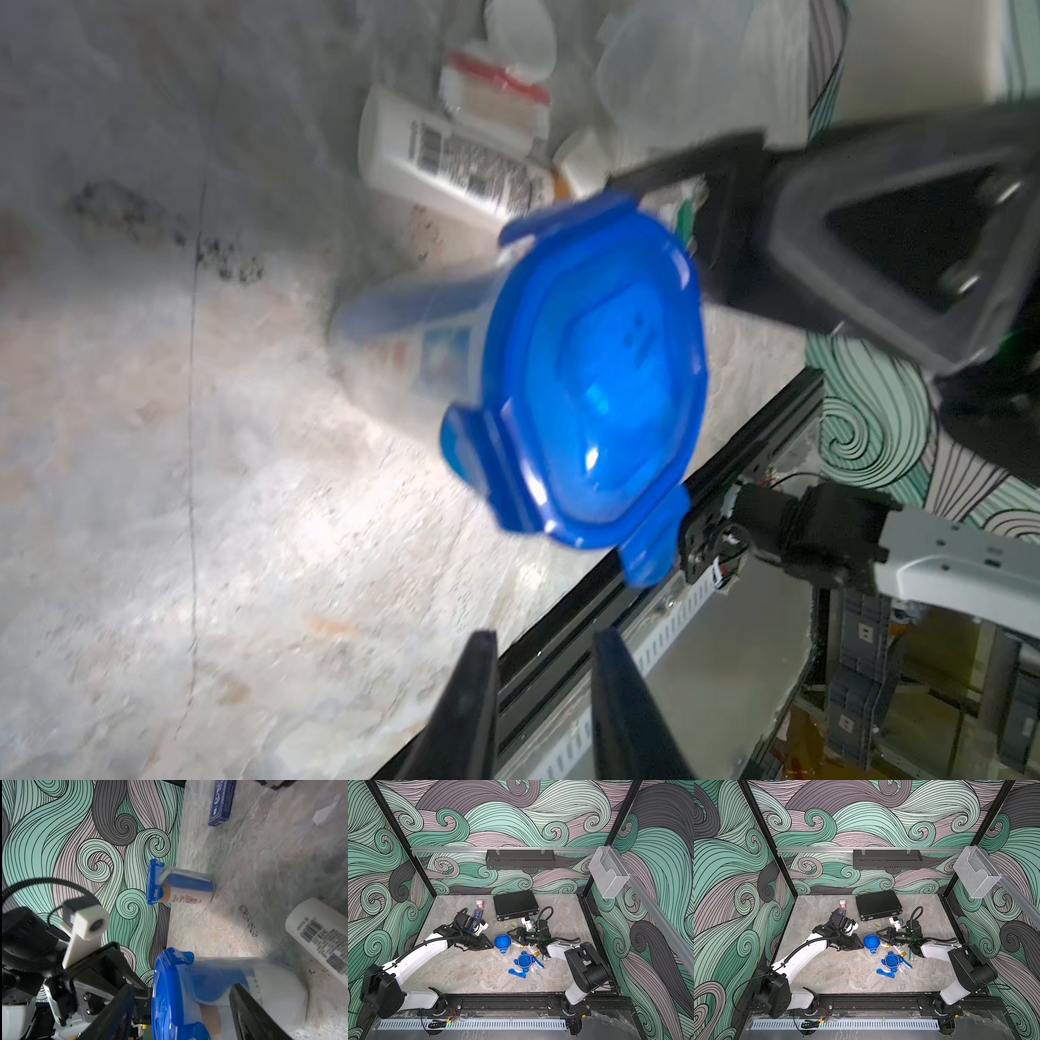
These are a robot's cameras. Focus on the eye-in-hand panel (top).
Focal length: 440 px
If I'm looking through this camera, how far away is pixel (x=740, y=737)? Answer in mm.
approximately 599 mm
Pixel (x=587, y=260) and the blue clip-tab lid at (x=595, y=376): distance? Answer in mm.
approximately 27 mm
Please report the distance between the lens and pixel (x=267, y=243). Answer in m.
approximately 0.189 m
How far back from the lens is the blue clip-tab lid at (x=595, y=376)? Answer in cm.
approximately 11.0 cm
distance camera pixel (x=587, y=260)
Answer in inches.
approximately 4.1 in
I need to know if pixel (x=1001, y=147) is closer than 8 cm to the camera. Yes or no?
no
